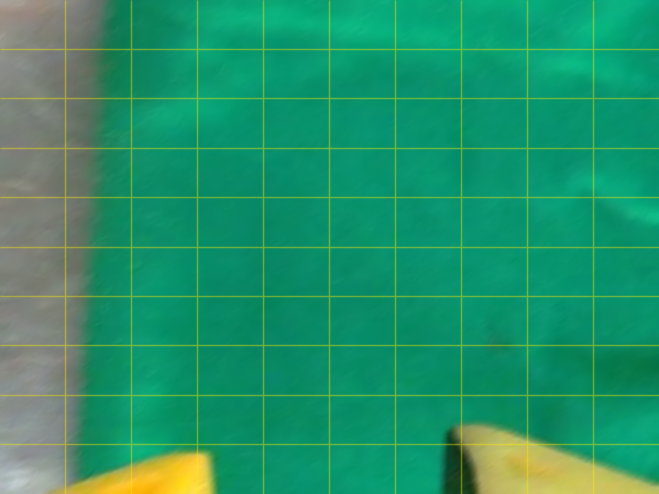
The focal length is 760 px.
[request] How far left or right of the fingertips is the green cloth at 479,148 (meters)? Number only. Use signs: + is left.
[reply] -0.030
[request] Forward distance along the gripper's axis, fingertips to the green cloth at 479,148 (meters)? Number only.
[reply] 0.067
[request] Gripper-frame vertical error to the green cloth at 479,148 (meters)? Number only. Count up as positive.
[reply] 0.015
